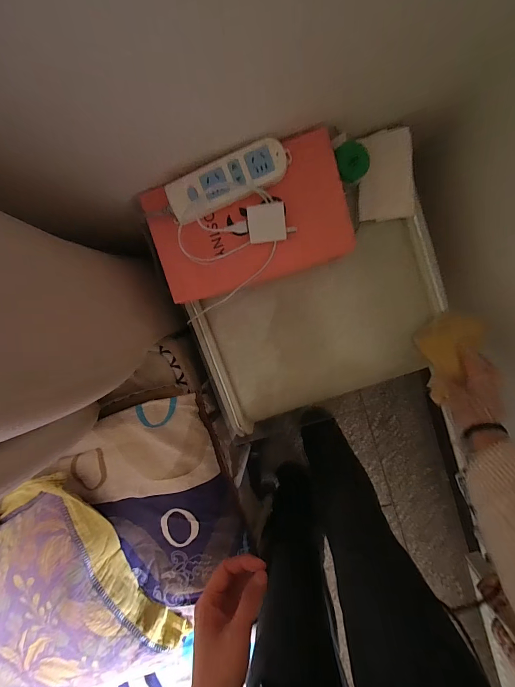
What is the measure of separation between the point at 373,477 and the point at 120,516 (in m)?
0.824

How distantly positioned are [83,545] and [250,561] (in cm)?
40.9

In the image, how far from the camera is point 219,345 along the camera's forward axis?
600 millimetres

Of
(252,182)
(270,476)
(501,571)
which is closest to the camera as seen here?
(501,571)

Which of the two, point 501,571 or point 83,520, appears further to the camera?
point 83,520

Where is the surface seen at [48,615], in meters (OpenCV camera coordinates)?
(-0.350, 0.456, 0.525)

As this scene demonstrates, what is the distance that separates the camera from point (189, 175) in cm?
42.4

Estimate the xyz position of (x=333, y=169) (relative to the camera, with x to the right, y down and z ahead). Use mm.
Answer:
(106, -243, 436)

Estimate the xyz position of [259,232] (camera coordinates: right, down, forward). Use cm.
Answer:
(0.3, -15.2, 43.0)

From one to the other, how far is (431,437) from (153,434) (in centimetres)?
89.7

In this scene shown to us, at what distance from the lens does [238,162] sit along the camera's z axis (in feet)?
1.375

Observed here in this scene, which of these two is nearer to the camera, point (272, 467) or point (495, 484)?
point (495, 484)

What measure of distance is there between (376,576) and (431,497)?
2.223 feet

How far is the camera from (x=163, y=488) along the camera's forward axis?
56.6 centimetres

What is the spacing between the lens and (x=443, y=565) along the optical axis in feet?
3.506

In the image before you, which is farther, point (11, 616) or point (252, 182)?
point (11, 616)

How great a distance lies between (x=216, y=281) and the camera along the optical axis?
0.493 metres

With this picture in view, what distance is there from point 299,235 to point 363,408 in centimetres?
73.7

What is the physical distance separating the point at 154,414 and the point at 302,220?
405mm

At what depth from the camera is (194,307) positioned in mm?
581

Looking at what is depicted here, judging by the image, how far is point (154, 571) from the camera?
0.611 meters

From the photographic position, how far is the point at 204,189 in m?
0.427

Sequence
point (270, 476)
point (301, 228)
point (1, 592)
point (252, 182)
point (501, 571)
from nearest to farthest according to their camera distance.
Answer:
point (501, 571), point (252, 182), point (301, 228), point (1, 592), point (270, 476)
